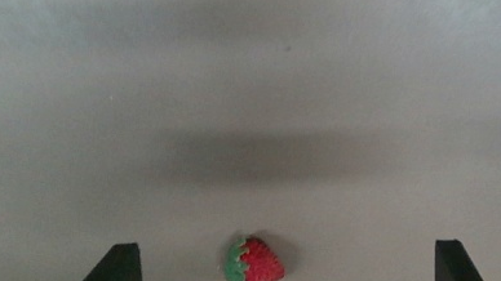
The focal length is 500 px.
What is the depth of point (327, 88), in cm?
30.4
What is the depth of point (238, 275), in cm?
31.0
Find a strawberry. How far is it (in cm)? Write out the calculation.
Position in the image: (255, 267)
Opposite edges: (228, 280), (272, 251)
Span in the image = sqrt((272 - 228)^2 + (280 - 251)^2) = 53 px
Real span ≈ 3.2 cm
Depth = focal length * real span / span in the image = 500 * 3.2 / 53 = 30.2 cm
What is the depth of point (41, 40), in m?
0.311
